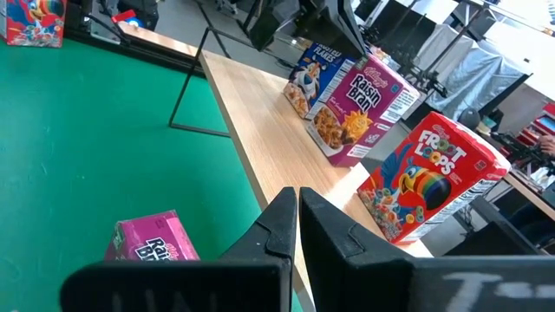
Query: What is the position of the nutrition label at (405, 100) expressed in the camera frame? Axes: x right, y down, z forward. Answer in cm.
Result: (14.0, -5.9, 30.1)
